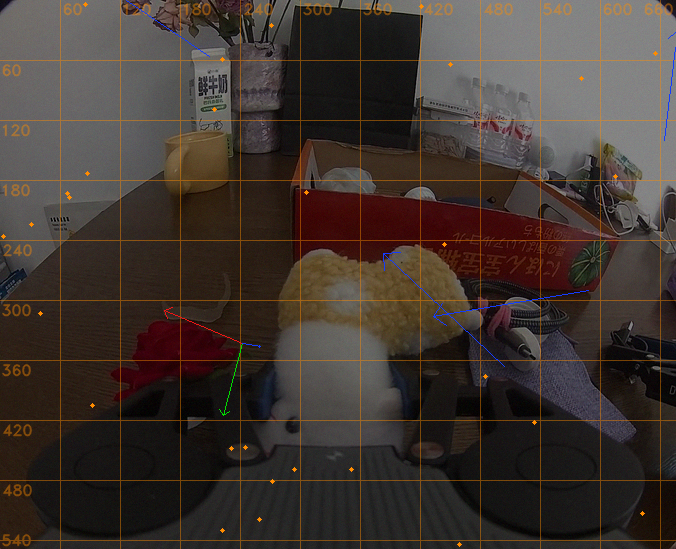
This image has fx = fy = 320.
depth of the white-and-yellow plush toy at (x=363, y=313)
13.5 centimetres
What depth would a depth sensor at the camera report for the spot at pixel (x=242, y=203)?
37.2 centimetres
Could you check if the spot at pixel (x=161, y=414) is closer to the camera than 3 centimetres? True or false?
False
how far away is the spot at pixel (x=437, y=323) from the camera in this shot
14.4 centimetres
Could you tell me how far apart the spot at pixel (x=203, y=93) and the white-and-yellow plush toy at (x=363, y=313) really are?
55.8 centimetres
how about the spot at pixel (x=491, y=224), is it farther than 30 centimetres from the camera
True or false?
False
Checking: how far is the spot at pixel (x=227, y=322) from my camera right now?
20.4 centimetres
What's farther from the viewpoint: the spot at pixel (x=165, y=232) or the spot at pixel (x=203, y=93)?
The spot at pixel (x=203, y=93)
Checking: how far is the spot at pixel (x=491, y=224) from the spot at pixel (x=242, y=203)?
28.7 centimetres
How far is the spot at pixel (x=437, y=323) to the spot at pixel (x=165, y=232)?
29.0 centimetres
